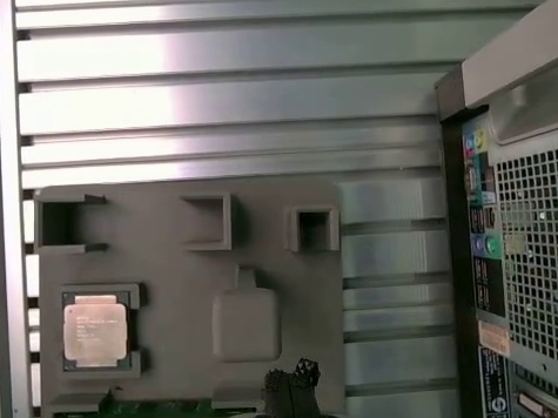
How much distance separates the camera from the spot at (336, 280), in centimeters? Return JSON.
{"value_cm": 34.1}

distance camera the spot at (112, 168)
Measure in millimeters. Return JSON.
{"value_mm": 339}

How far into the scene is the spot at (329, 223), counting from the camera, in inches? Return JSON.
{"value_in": 12.0}

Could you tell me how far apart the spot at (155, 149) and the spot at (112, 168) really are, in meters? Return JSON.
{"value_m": 0.035}

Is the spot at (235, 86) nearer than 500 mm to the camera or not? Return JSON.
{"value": true}

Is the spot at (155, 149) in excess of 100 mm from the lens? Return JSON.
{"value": true}

